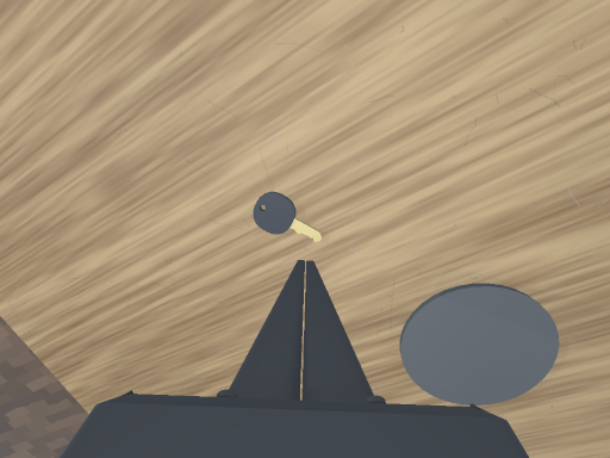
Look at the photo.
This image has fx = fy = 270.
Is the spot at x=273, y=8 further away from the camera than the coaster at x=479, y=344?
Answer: No
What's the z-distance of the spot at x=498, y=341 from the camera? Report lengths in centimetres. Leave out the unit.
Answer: 17.4
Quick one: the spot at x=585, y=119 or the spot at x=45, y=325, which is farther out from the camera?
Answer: spot at x=45, y=325
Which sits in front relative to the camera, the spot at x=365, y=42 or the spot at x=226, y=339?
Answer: spot at x=365, y=42
